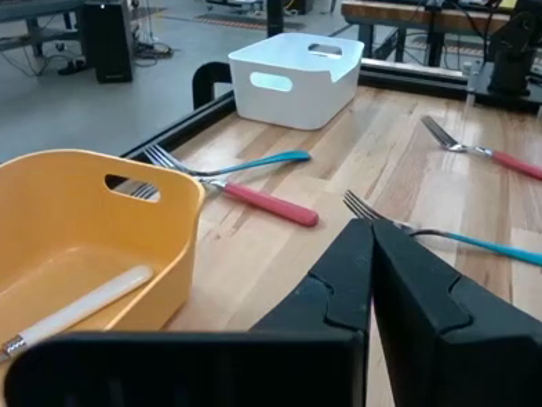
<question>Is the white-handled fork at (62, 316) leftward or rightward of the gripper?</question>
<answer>left</answer>
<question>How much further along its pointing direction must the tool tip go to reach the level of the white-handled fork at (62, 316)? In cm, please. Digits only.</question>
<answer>12.6</answer>
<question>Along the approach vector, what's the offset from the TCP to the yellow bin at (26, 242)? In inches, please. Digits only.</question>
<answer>6.8</answer>
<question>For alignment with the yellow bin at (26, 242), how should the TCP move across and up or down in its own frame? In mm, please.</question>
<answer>222 to the left, then 100 down</answer>
